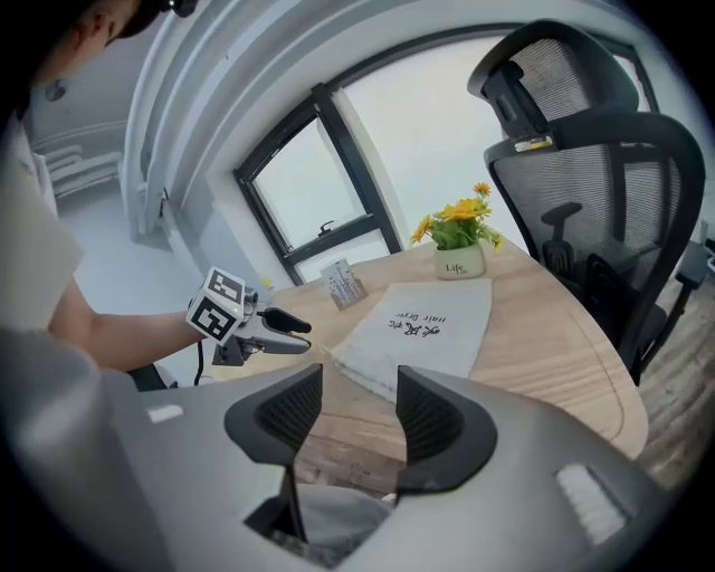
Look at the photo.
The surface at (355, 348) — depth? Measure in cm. 29.3 cm.
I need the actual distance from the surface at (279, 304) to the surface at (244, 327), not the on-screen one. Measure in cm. 71.6 cm.
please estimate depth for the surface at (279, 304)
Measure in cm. 87.7 cm.
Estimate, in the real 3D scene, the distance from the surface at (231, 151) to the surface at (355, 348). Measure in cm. 141.0 cm.
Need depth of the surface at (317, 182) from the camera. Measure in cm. 100.9 cm.
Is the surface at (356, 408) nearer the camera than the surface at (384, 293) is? Yes.
